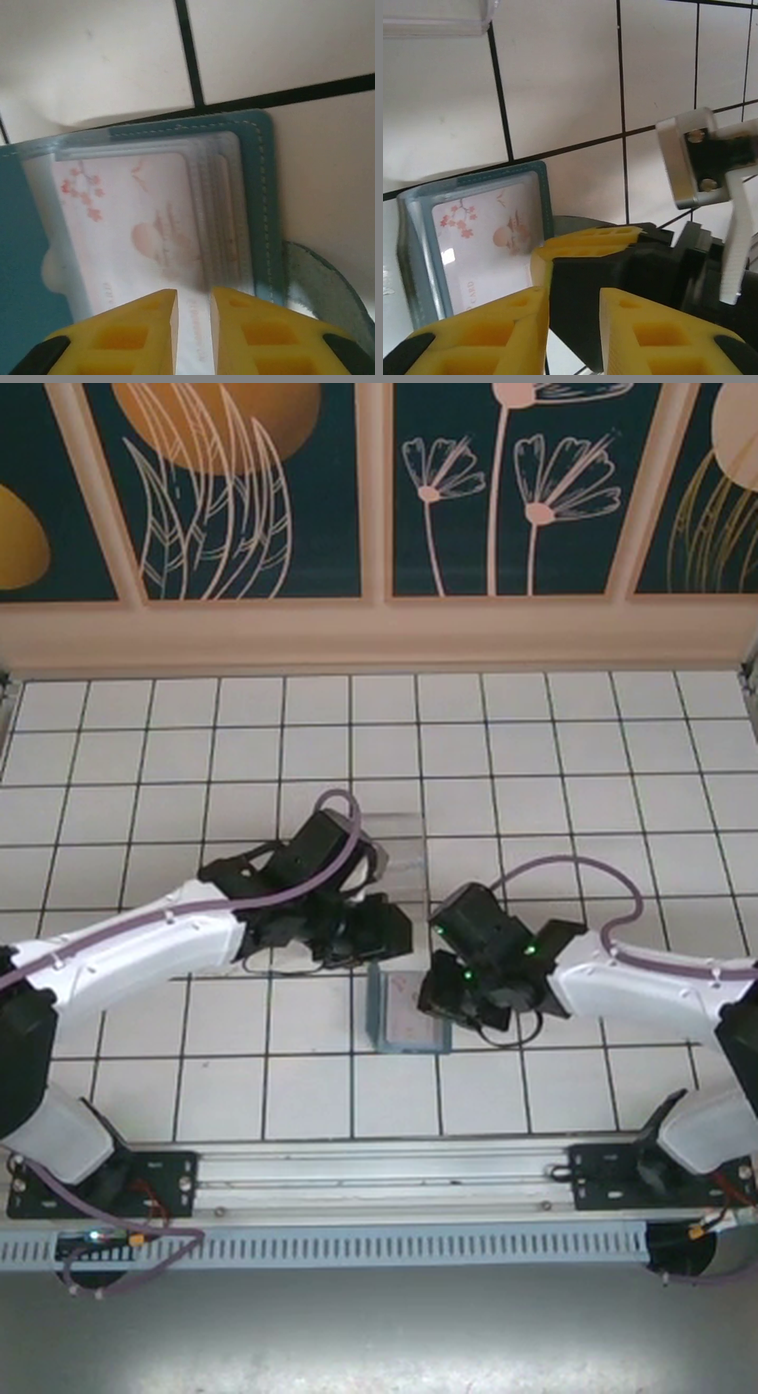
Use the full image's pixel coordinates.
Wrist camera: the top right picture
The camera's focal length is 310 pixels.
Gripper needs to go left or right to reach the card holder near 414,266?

left

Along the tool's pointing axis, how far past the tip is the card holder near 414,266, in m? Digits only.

0.060

